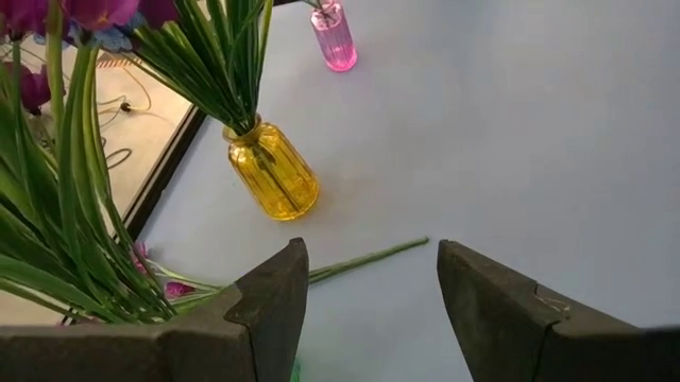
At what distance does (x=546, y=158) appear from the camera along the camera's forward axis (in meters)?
0.310

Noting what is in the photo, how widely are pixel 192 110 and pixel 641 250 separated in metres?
0.534

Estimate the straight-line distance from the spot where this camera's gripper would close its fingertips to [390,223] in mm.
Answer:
214

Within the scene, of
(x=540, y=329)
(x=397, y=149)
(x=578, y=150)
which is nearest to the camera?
(x=540, y=329)

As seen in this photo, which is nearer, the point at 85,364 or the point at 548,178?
the point at 85,364

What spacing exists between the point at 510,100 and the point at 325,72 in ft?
0.811

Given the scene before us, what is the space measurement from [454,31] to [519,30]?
0.256 feet

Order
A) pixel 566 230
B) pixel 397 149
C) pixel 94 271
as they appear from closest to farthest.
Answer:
pixel 94 271 → pixel 566 230 → pixel 397 149

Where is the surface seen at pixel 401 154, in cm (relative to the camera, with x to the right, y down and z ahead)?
(6.1, -4.2, 36.3)

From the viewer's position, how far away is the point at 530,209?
11.37 inches

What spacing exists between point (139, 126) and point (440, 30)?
0.501m

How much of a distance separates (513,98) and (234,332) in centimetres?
38.5

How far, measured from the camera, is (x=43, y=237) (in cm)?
13.7

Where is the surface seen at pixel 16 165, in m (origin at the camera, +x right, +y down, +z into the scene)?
(-0.119, -0.011, 0.124)

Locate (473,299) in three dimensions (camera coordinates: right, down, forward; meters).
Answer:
(0.031, 0.025, 0.082)

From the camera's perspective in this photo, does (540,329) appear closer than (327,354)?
Yes

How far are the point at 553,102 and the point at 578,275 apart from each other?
0.183 m

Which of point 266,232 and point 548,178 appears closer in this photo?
point 548,178

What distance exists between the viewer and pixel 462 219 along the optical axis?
0.302 meters

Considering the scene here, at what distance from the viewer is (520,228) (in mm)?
282

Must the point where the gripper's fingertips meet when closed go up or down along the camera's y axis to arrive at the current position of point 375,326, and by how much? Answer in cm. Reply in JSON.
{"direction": "down", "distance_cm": 8.6}

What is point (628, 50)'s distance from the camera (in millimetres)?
351

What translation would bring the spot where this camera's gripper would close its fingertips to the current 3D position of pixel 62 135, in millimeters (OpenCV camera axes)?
(-113, -41, 15)

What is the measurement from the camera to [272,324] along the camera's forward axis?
0.069 meters

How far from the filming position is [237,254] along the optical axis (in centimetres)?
35.3

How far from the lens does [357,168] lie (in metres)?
0.370

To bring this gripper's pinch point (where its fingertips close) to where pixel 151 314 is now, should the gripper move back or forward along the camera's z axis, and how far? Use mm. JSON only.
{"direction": "forward", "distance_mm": 77}
